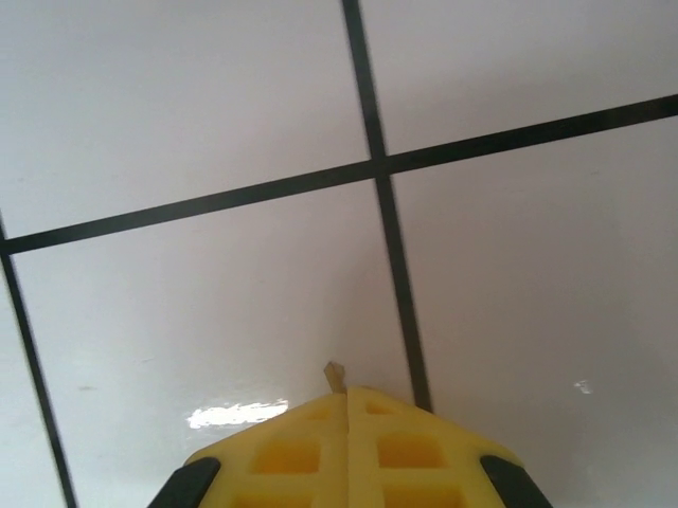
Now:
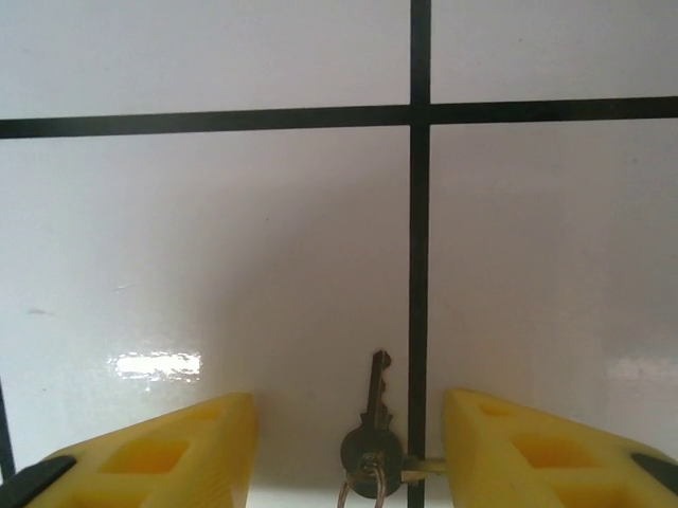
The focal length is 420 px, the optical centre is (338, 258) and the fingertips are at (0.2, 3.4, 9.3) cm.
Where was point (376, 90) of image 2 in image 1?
[337, 151]
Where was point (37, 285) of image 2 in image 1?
[82, 365]
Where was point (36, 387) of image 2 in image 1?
[94, 455]
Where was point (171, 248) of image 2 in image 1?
[183, 318]
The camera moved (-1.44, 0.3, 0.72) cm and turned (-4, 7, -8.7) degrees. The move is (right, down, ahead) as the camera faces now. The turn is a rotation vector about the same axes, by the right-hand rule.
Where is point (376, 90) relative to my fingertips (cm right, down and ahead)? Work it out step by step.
Same point in image 1: (337, 151)
Lens distortion: small
Corrected for the turn = (337, 151) rotated by (4, -7, 8.7) degrees = (304, 116)
Shift in x = 304 - 376 = -72 px
Pixels from centre = 304 - 338 = -34 px
Depth = (focal length * move right - pixels from centre * move ahead) / shift = (420 * (-1.44) - (-34) * 0.72) / (-72) = (-604.8 - (-24.48)) / (-72) = -580.32 / (-72) = 8.1 cm
Right of the camera = (x - centre x) * depth / focal length = (376 - 338) * 8.1 / 420 = 0.7 cm
Down from the camera = (y - centre y) * depth / focal length = (90 - 258) * 8.1 / 420 = -3.2 cm
Offset = (right, down, depth) - fingertips = (0.7, -3.2, 8.1) - (0.2, 3.4, 9.3) = (0.5, -6.6, -1.2) cm
Would closing now pinch that exact spot? no
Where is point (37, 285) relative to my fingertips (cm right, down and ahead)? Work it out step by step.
Same point in image 1: (82, 365)
Lens distortion: small
Corrected for the turn = (82, 365) rotated by (4, -7, 8.7) degrees = (-3, 296)
Shift in x = -3 - 37 = -40 px
Pixels from centre = -3 - 338 = -341 px
Depth = (focal length * move right - pixels from centre * move ahead) / shift = (420 * (-1.44) - (-341) * 0.72) / (-40) = (-604.8 - (-245.52)) / (-40) = -359.28 / (-40) = 9.0 cm
Right of the camera = (x - centre x) * depth / focal length = (37 - 338) * 9.0 / 420 = -6.5 cm
Down from the camera = (y - centre y) * depth / focal length = (285 - 258) * 9.0 / 420 = 0.6 cm
Offset = (right, down, depth) - fingertips = (-6.5, 0.6, 9.0) - (0.2, 3.4, 9.3) = (-6.7, -2.8, -0.3) cm
Would closing now pinch that exact spot? no
